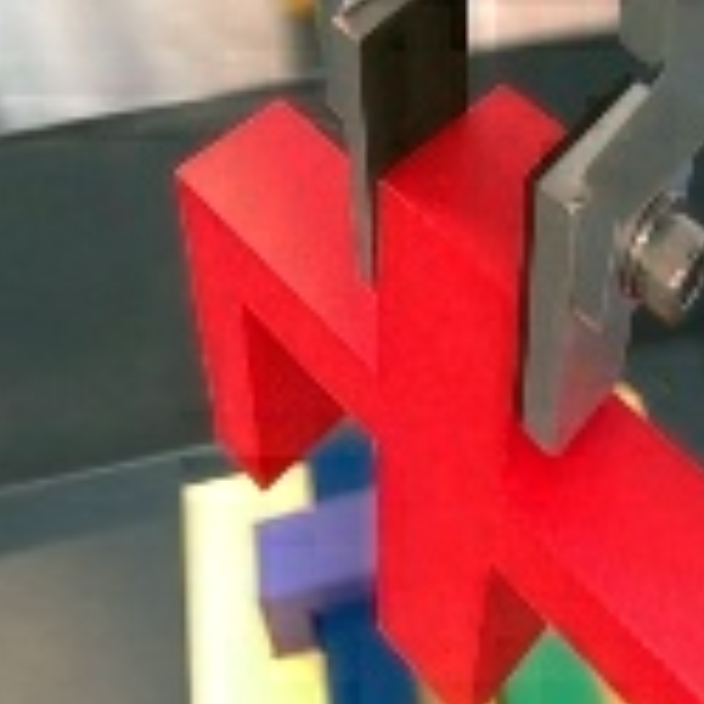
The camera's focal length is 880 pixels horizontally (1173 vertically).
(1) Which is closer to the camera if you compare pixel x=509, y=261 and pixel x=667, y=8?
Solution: pixel x=667, y=8
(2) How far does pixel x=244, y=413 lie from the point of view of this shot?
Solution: roughly 0.225 m
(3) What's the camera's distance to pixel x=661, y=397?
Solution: roughly 0.507 m
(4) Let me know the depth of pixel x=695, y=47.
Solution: roughly 0.102 m
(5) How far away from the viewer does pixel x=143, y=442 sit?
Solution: roughly 0.517 m
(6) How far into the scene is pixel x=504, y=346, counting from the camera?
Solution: roughly 0.134 m
